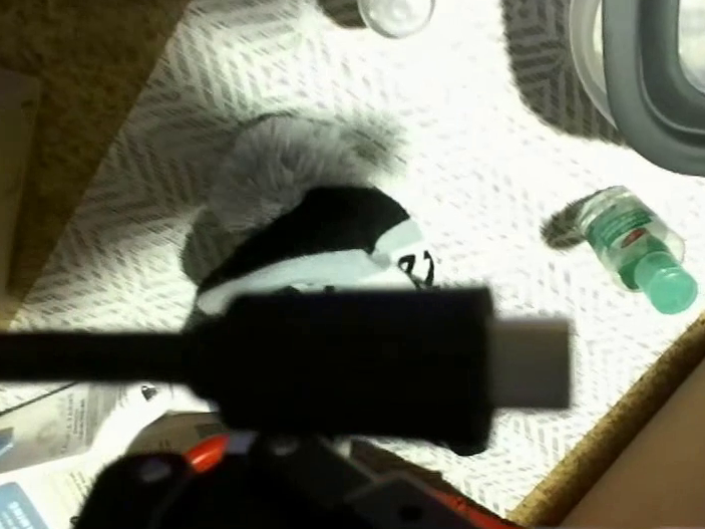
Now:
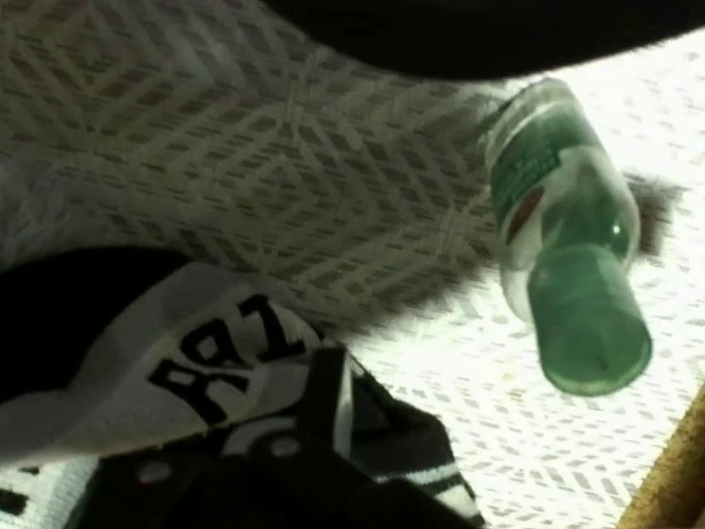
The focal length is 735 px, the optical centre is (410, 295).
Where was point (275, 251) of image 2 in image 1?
[441, 230]
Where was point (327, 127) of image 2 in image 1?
[505, 171]
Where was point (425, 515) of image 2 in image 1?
on the gripper
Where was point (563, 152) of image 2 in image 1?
[650, 217]
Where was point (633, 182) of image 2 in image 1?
hidden
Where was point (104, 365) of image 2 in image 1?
[385, 252]
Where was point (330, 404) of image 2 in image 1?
on the gripper
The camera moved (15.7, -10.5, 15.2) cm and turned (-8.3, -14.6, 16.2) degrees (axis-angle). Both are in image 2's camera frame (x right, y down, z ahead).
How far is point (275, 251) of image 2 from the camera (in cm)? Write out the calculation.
In image 1: (441, 230)
Lens distortion: small
Without the rotation = (441, 230) rotated by (8.3, 14.6, -16.2) degrees = (599, 82)
Disparity in x = 599 - 275 = 324 px
Pixels from centre = 599 - 410 = 189 px
Depth = (focal length · move right - pixels from centre · move ahead) / disparity = (735 · 15.7 - 189 · 15.2) / 324 = (11539.5 - 2872.8) / 324 = 8666.7 / 324 = 26.7 cm
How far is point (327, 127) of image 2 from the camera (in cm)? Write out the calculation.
In image 1: (505, 171)
Lens distortion: small
Without the rotation = (505, 171) rotated by (8.3, 14.6, -16.2) degrees = (652, -5)
Disparity in x = 652 - 327 = 325 px
Pixels from centre = 652 - 410 = 242 px
Depth = (focal length · move right - pixels from centre · move ahead) / disparity = (735 · 15.7 - 242 · 15.2) / 325 = (11539.5 - 3678.4) / 325 = 7861.1 / 325 = 24.2 cm
